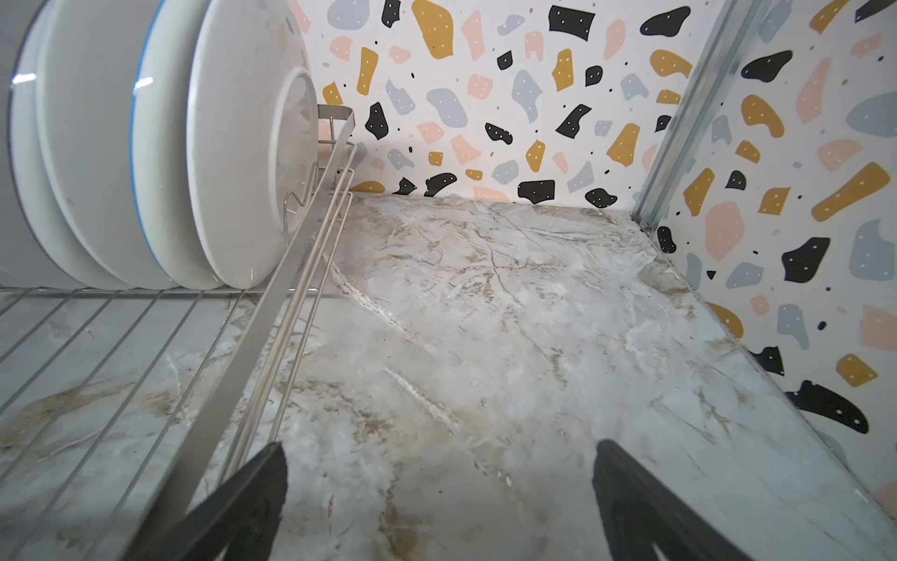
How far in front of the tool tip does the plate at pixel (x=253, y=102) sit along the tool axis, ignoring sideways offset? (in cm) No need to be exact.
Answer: 14 centimeters.
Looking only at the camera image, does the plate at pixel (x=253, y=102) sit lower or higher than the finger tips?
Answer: In the camera image, the plate at pixel (x=253, y=102) appears higher than the finger tips.
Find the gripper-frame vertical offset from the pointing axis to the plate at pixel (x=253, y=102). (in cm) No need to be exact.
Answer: Looks like 9 centimeters up.
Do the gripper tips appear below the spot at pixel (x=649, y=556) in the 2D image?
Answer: No.
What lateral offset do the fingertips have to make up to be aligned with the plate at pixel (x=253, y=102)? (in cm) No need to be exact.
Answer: From here, 11 centimeters left.
